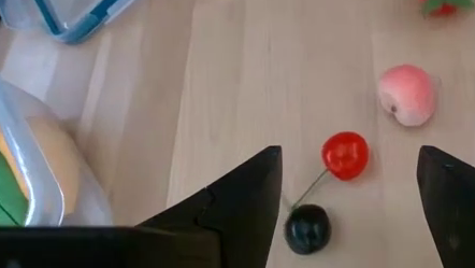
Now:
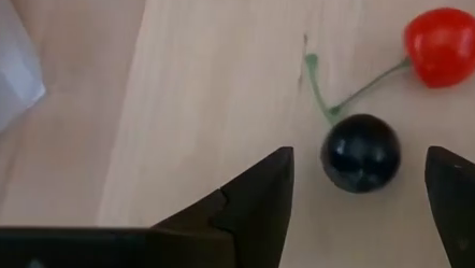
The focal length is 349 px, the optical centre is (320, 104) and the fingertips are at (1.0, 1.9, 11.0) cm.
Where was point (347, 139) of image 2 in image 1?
[296, 222]
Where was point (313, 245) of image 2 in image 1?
out of view
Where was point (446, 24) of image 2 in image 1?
[342, 142]
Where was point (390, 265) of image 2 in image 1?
out of view
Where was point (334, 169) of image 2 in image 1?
[292, 242]
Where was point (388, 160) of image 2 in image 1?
[322, 231]
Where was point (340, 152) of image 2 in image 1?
[293, 230]
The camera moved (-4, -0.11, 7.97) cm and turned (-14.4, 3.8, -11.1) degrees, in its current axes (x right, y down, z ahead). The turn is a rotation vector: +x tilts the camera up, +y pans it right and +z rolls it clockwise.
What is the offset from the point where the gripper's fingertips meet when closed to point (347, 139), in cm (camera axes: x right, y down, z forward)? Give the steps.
Same point in image 1: (296, 222)
Lens distortion: small
With the camera's turn undone = (296, 222) rotated by (14.4, -3.8, 11.1) degrees = (261, 123)
Parallax in x = 261 - 347 = -86 px
Pixels from centre = 261 - 320 = -59 px
Depth = (focal length * move right - pixels from centre * move ahead) / parallax = (349 * (-4) - (-59) * 7.97) / (-86) = (-1396 - (-470.23)) / (-86) = -925.77 / (-86) = 10.8 cm
Right of the camera = (x - centre x) * depth / focal length = (347 - 320) * 10.8 / 349 = 0.8 cm
Down from the camera = (y - centre y) * depth / focal length = (139 - 104) * 10.8 / 349 = 1.1 cm
Offset = (right, down, depth) - fingertips = (0.8, 1.1, 10.8) - (1.0, 1.9, 11.0) = (-0.2, -0.8, -0.2) cm
Would closing now pinch that exact spot? yes
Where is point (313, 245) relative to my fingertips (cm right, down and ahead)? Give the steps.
Same point in image 1: out of view, so can't triangulate
Depth ≈ 12.1 cm
Right of the camera = (x - centre x) * depth / focal length = (313 - 320) * 12.1 / 349 = -0.2 cm
Down from the camera = (y - centre y) * depth / focal length = (245 - 104) * 12.1 / 349 = 4.9 cm
Offset = (right, down, depth) - fingertips = (-0.2, 4.9, 12.1) - (1.0, 1.9, 11.0) = (-1.2, 3.0, 1.1) cm
Would closing now pinch that exact spot? no
